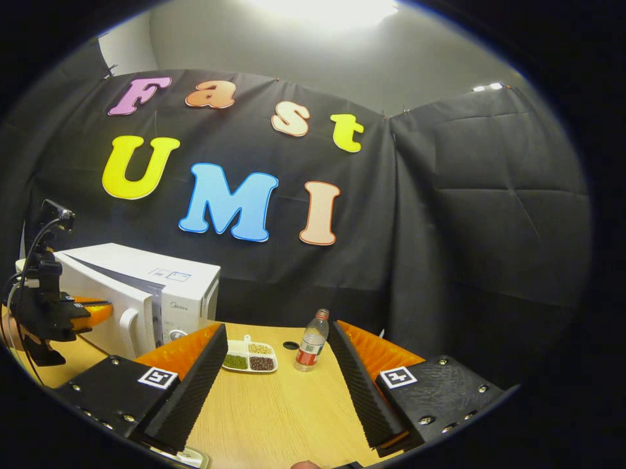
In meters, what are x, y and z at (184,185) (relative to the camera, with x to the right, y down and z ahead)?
(-0.474, -0.214, 0.663)

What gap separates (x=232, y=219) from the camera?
746 mm

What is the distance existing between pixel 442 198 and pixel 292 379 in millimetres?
863

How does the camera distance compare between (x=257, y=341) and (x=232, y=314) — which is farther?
(x=232, y=314)

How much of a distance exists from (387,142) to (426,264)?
0.747 meters

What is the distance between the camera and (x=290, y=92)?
0.871 metres

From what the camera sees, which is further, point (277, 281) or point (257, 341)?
point (277, 281)

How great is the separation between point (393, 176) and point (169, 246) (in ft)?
3.492

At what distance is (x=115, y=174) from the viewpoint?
1.710 ft

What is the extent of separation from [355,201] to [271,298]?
23.59 inches

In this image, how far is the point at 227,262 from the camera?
0.728 m

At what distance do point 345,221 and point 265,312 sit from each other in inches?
21.75

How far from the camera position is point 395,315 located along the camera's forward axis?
2.487 feet

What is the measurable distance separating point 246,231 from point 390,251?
2.126 feet

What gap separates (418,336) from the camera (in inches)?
26.66

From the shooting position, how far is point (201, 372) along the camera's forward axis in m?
0.073

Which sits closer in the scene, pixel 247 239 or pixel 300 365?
pixel 300 365

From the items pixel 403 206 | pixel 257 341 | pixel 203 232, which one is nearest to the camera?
pixel 257 341

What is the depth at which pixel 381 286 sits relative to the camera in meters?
0.906

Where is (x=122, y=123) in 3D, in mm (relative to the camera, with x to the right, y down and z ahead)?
(-812, -591, 509)

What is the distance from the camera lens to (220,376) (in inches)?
13.10

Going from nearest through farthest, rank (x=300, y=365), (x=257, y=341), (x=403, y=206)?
(x=300, y=365) → (x=257, y=341) → (x=403, y=206)

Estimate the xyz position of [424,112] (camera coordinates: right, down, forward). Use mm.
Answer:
(625, -724, 821)
